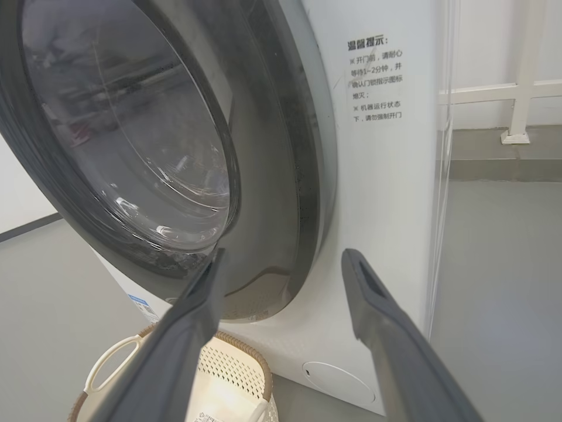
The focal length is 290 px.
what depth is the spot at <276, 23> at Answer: I'd say 132 mm.
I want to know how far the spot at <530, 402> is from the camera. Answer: Maybe 402 mm.
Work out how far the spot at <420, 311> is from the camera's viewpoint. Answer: 234 mm.
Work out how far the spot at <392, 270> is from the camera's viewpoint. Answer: Roughly 227 mm.
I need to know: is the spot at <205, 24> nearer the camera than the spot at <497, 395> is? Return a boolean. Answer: true
